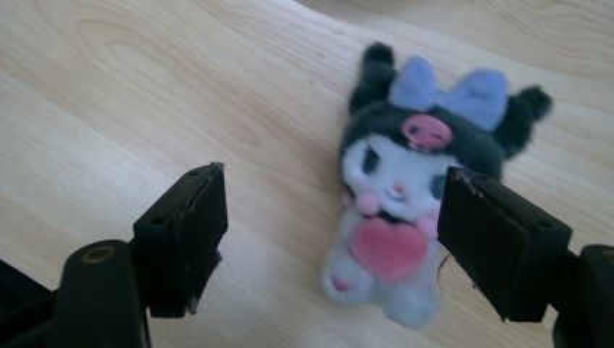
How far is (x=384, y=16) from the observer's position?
0.18 meters

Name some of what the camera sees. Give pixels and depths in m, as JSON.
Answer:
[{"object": "small plush toy", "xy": [401, 210], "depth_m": 0.134}]

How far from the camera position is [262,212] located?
0.18 metres

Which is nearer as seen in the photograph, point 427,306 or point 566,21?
point 427,306

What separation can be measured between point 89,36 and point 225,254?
14.8 centimetres

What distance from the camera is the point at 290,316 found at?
18.0 cm

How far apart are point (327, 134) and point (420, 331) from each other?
12.5cm

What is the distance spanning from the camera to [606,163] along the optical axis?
0.583 ft

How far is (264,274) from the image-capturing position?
0.590ft

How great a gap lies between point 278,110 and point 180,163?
0.06m

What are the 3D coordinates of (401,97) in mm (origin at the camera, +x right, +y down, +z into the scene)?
(43, -34, 143)

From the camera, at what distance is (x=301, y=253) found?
180 millimetres

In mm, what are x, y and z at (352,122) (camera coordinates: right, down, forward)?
(22, -24, 148)

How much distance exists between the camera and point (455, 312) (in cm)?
17.9

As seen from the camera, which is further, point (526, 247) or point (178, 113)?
point (178, 113)

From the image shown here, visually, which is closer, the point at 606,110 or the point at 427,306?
the point at 427,306

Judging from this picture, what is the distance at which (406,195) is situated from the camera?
0.13 meters
